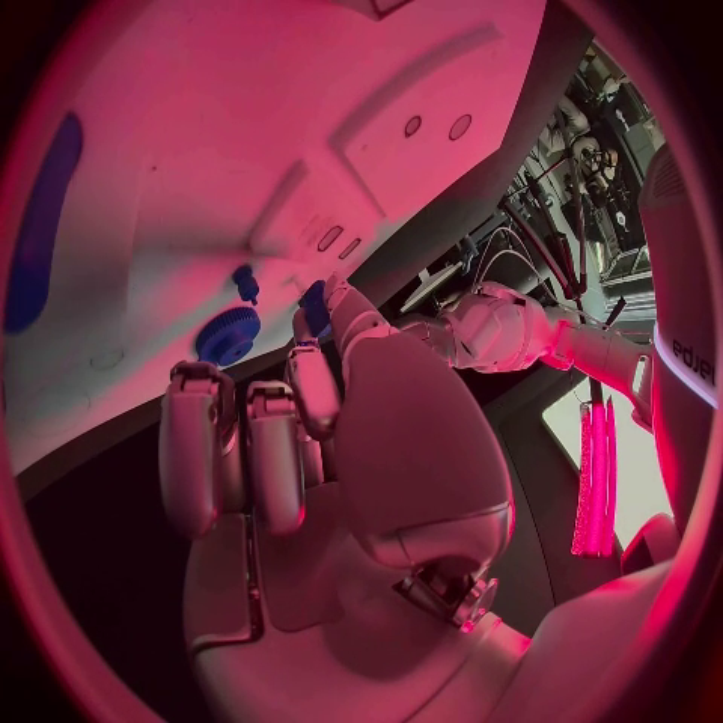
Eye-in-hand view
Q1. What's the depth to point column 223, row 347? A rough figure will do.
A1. about 6 in

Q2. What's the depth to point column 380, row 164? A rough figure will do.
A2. about 4 in

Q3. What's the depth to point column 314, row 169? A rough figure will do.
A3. about 3 in

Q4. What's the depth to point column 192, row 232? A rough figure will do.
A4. about 3 in

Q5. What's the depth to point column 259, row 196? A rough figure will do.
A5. about 3 in

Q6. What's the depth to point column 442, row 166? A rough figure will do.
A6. about 5 in

